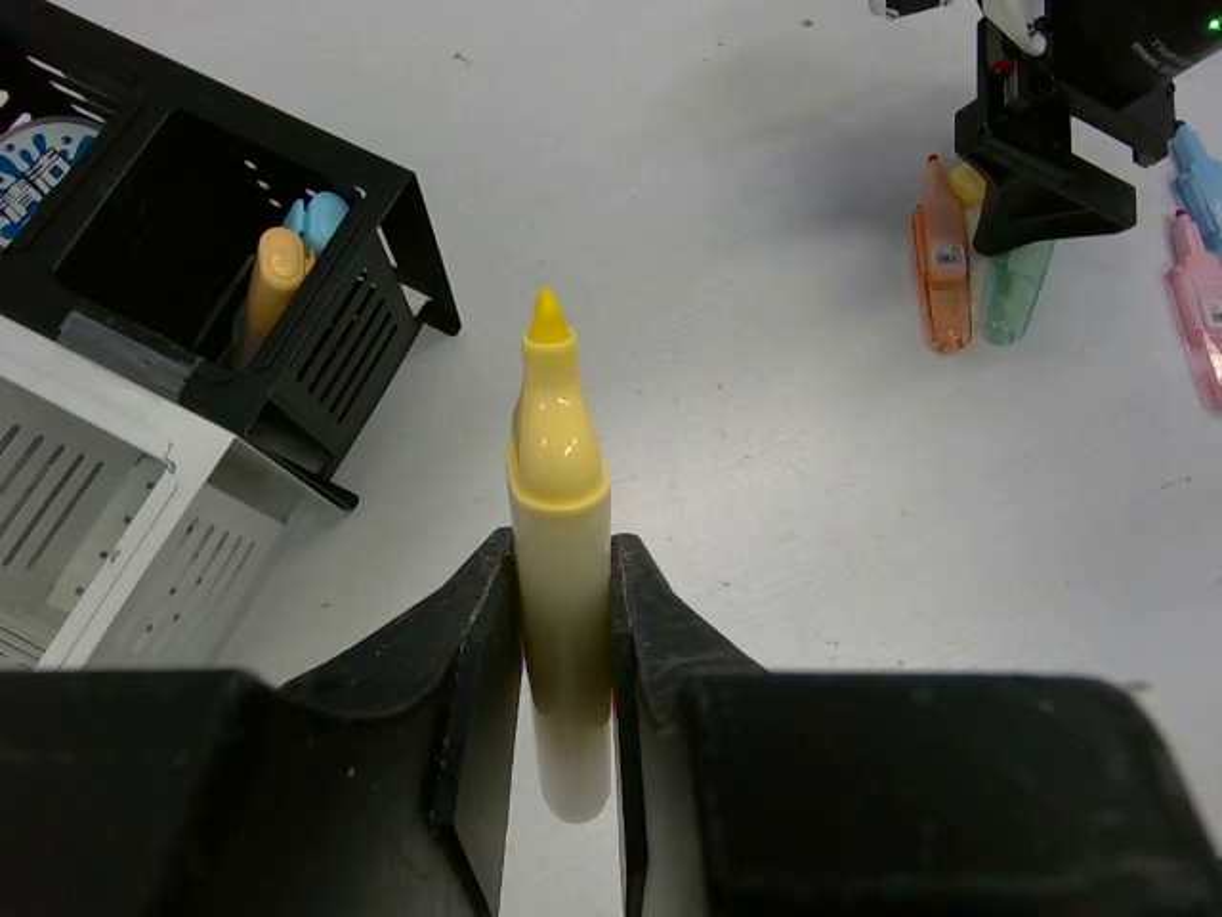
the orange highlighter seen at 940,220 est. width - 1.0 inches
